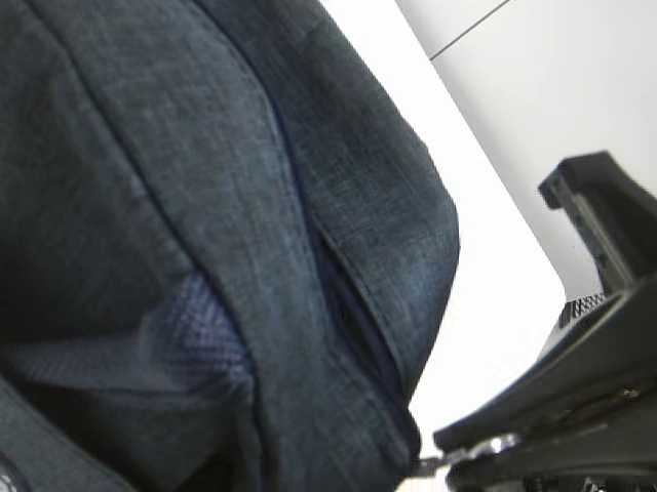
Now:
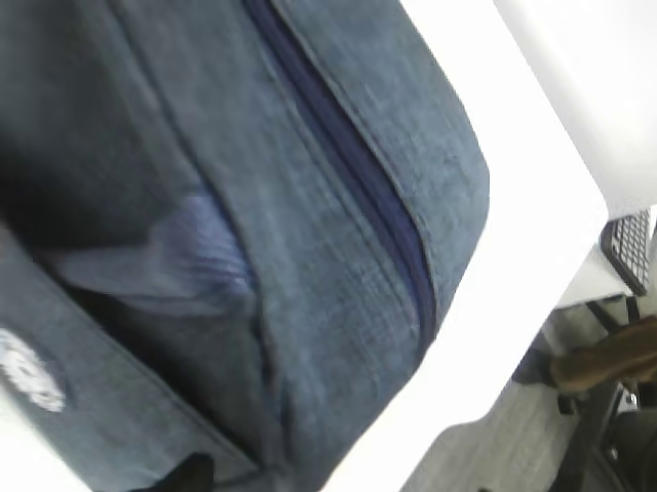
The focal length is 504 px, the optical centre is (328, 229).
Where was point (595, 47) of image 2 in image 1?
[551, 138]
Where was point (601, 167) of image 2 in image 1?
[560, 249]
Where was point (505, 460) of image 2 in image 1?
out of view
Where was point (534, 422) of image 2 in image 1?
out of view
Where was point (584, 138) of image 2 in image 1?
[543, 221]
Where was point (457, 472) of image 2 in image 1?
out of view
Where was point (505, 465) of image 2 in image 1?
out of view
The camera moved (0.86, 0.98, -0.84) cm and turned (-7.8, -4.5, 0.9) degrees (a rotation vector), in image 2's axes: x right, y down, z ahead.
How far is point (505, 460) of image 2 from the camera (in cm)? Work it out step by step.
In image 1: out of view, so can't triangulate
Depth ≈ 106.3 cm
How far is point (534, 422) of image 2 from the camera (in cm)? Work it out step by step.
In image 1: out of view, so can't triangulate
Depth ≈ 113.8 cm
